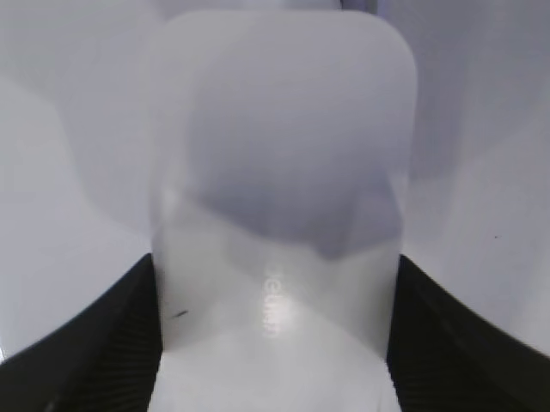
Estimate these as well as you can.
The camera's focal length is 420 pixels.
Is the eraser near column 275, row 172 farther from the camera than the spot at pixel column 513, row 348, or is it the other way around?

eraser near column 275, row 172

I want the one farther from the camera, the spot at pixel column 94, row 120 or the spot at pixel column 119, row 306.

spot at pixel column 94, row 120

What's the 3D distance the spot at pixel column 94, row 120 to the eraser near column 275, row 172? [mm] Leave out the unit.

105

